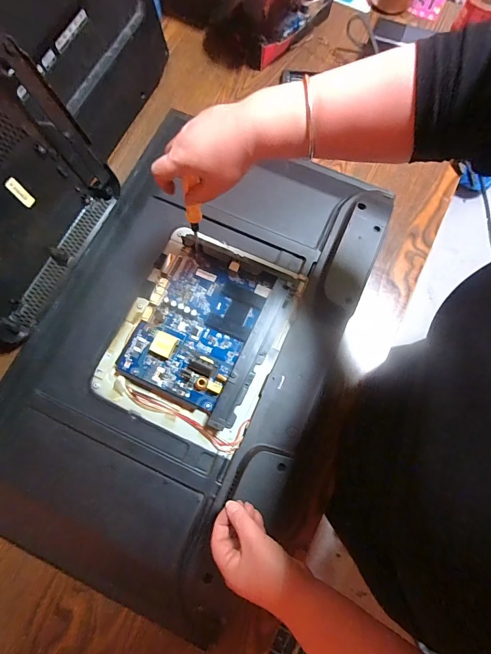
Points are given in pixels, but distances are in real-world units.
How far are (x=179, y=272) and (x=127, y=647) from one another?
0.469m

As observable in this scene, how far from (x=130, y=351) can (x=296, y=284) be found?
252 mm

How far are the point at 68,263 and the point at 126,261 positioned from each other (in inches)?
3.83

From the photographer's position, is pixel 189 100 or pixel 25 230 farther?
pixel 189 100

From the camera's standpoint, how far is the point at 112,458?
43.3cm

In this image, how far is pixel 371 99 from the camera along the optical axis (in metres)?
0.285

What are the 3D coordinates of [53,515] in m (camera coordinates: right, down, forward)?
(-0.242, 0.239, 0.422)

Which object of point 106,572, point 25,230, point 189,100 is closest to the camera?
point 106,572

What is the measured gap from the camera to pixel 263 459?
16.31 inches

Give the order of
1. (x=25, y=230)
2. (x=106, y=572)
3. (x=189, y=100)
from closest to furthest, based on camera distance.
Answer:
1. (x=106, y=572)
2. (x=25, y=230)
3. (x=189, y=100)

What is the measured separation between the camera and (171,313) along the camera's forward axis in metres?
0.486

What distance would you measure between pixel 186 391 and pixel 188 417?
0.035 meters

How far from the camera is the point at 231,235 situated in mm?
535

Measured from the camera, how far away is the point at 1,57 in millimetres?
385

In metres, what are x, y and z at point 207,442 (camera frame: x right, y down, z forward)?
(-0.049, 0.152, 0.445)

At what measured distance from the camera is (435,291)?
129.1 centimetres

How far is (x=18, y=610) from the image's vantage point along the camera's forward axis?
15.49 inches

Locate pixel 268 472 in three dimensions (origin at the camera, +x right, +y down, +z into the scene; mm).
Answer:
(27, 175, 409)

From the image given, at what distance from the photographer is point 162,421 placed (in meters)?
0.452

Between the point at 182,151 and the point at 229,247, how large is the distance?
0.640ft

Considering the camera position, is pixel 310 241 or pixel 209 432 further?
pixel 310 241

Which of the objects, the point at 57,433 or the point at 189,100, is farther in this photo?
the point at 189,100
